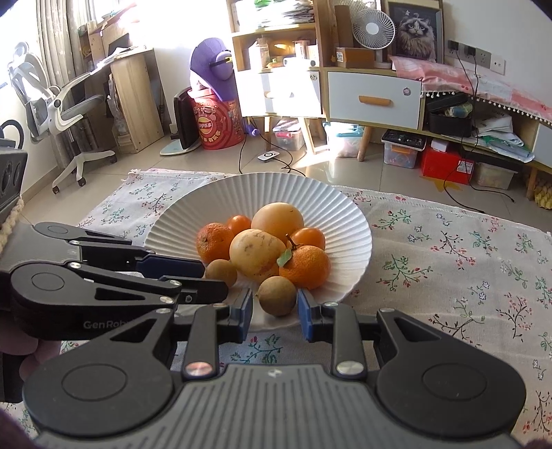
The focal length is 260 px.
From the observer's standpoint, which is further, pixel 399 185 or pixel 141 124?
pixel 141 124

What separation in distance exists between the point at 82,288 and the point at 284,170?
3.341 feet

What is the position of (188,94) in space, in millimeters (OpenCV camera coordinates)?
(-453, -741, 1167)

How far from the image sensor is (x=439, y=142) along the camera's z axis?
0.83 meters

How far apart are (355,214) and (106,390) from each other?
0.790ft

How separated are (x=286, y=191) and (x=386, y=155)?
2.918 feet

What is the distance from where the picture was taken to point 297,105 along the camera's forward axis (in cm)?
97.3

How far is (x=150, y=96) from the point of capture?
4.963 feet

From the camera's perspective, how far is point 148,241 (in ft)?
0.75

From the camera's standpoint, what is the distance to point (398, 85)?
741 millimetres

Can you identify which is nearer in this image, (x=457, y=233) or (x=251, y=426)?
(x=251, y=426)

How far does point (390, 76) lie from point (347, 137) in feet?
1.14

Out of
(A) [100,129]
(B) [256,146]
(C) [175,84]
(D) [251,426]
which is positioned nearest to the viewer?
(D) [251,426]

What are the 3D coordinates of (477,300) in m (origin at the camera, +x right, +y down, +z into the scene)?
(0.193, 0.063, 0.179)

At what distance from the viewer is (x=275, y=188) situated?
302 mm

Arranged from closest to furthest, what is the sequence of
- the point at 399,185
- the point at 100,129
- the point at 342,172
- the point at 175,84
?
the point at 399,185, the point at 342,172, the point at 175,84, the point at 100,129

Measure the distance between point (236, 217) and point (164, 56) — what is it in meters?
1.70

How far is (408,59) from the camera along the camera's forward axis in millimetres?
730

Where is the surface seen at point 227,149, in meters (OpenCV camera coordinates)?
(-0.245, -0.443, 1.286)

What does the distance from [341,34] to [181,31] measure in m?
1.01

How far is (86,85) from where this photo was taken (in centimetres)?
138.7

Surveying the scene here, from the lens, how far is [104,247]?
0.15m

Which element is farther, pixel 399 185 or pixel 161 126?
pixel 161 126
